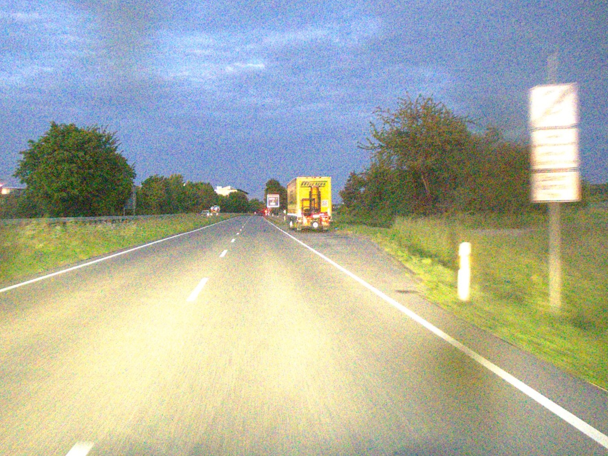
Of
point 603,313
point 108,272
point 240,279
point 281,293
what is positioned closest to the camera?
point 603,313

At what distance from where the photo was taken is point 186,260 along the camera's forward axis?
22.5 meters

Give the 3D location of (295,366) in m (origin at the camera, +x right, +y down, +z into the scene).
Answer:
(-0.09, 1.32, 7.17)

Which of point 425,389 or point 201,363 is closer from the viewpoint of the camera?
point 425,389

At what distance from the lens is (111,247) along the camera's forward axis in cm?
2614

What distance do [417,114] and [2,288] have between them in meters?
46.4

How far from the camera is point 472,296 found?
42.3 ft

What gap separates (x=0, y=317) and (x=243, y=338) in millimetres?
3780

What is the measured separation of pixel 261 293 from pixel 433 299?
3188mm

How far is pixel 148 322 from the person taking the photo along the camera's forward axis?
32.2 feet

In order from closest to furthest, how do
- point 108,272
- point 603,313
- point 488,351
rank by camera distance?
point 488,351 → point 603,313 → point 108,272

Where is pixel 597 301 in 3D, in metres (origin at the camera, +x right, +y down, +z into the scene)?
(4.57, 1.09, 11.34)

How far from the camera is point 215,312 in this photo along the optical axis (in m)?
11.0

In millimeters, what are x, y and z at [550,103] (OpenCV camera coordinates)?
(3728, -1798, 10924)

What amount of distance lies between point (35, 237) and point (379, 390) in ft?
57.3

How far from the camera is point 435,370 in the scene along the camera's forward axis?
7.11 m

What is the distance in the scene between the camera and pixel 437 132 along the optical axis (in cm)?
5428

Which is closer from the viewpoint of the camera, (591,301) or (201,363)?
(201,363)

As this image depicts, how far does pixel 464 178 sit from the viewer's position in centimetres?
5157

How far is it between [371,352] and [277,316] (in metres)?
2.87

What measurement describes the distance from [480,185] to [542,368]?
4347cm

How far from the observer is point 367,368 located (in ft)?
23.7
